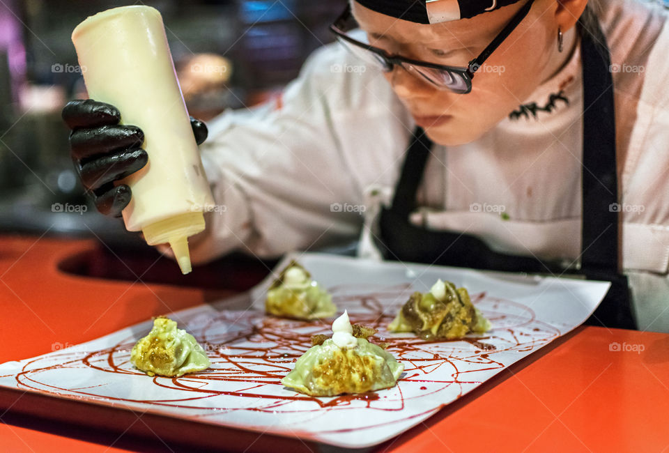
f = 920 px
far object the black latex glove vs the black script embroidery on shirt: the black script embroidery on shirt
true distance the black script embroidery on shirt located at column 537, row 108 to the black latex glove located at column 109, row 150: 0.431 m
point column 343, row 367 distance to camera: 0.658 m
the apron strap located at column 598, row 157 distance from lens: 0.867 m
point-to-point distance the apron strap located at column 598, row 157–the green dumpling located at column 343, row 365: 0.360 m
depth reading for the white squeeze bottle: 0.705 m
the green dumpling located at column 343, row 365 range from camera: 0.659 m
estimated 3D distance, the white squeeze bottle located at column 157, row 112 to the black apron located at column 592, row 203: 0.418 m
